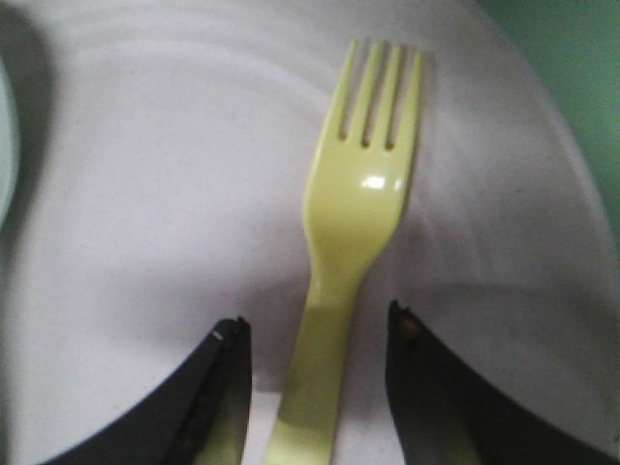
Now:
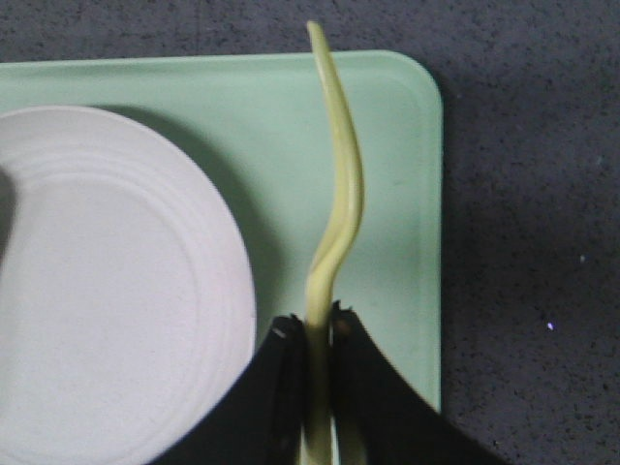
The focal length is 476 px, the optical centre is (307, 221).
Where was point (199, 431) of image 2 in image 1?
on the gripper
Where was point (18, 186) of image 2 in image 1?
[53, 59]
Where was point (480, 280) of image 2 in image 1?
out of view
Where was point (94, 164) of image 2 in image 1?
[214, 25]
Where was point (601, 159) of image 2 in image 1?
out of view
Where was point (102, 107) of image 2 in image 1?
out of view
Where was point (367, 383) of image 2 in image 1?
on the gripper
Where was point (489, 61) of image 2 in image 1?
out of view
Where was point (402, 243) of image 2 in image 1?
out of view
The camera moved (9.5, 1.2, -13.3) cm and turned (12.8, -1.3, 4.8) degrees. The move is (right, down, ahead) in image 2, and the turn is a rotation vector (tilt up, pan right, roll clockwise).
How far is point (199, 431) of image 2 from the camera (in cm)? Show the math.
Same point in image 1: it moves with the camera, so can't triangulate
Estimated depth ≈ 7.0 cm
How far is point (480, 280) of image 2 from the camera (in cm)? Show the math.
Same point in image 1: out of view, so can't triangulate
Estimated depth ≈ 24.2 cm
